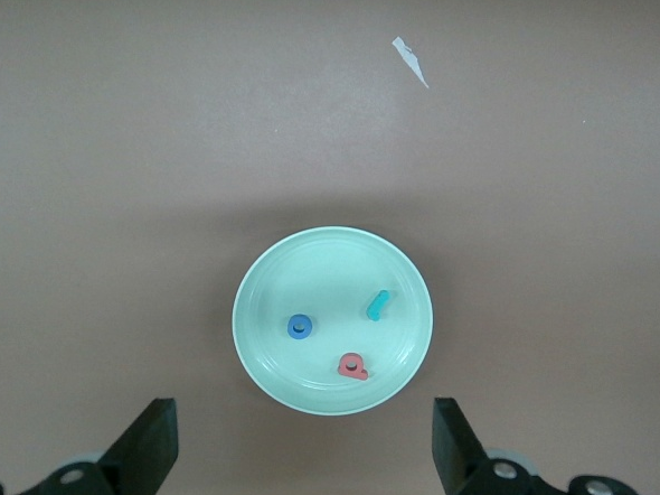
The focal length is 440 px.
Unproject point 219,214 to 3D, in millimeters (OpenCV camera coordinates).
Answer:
(-109, -33, 431)

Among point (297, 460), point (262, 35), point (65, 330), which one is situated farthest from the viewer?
point (297, 460)

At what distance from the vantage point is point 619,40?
411 mm

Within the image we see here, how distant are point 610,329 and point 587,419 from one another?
10.9 centimetres

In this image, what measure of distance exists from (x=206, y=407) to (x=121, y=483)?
1.252 ft

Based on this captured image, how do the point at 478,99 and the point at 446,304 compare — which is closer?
the point at 478,99

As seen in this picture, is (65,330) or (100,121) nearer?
(100,121)

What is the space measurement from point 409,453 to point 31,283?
441 millimetres

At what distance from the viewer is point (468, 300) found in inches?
17.99

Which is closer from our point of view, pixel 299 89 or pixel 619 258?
pixel 299 89

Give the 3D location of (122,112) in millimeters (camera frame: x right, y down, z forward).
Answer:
(-197, -128, 409)

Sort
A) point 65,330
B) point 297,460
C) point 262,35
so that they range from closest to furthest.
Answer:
point 262,35 < point 65,330 < point 297,460

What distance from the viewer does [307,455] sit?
486 mm

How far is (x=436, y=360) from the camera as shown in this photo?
0.47 m

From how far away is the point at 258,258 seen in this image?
0.41 meters

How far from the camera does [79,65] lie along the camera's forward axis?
40.0 centimetres

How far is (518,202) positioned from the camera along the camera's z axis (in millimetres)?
438

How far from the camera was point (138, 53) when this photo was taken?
399 millimetres

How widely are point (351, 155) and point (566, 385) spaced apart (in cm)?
35.0

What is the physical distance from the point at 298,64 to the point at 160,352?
0.32m

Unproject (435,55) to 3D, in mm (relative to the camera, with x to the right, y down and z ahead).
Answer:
(101, -183, 409)

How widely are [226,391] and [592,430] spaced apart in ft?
1.37

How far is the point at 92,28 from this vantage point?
1.292 feet
